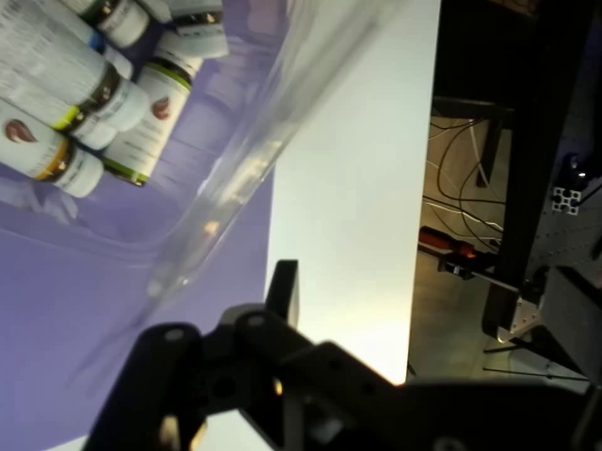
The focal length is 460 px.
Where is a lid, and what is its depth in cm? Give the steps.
Pixel: (81, 177)
Opposite edges: (69, 193), (93, 156)
Span in pixels = sqrt((93 - 69)**2 + (193 - 156)**2) = 44 px
Actual span ~ 2.2 cm
Distance = focal length * actual span / span in pixels = 460 * 2.2 / 44 = 23.0 cm
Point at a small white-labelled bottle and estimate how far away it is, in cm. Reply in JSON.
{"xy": [8, 25], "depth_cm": 17.0}
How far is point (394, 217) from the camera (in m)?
0.433
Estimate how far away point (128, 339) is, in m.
0.279
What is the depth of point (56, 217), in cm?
23.3
